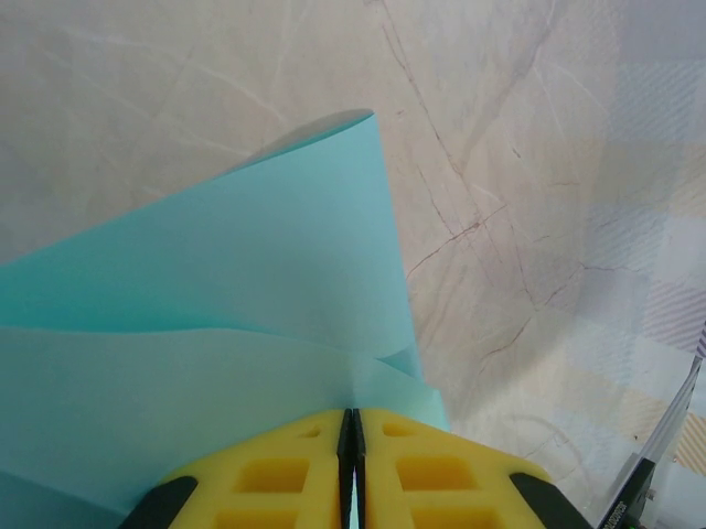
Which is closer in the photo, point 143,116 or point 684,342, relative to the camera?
point 143,116

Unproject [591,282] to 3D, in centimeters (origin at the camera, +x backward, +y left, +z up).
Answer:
(-18.1, -10.3, -0.7)

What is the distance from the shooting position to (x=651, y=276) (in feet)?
0.823

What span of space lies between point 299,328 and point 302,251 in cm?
1.4

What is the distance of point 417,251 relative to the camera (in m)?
0.096

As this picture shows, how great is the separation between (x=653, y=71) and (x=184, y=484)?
0.686 ft

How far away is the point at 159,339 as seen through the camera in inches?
2.40

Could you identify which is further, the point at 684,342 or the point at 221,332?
the point at 684,342

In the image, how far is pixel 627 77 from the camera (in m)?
0.152

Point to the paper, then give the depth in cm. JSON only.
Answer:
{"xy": [221, 309], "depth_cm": 6.6}

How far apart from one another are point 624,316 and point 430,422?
0.173m

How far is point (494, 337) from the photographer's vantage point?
13.2 cm

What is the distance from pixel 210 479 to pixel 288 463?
0.041 ft

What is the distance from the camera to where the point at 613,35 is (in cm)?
13.6

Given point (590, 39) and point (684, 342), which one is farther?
point (684, 342)

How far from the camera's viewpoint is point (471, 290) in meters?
0.116

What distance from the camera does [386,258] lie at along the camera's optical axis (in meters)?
0.089

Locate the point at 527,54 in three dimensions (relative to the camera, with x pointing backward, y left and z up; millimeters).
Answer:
(-106, -45, 52)
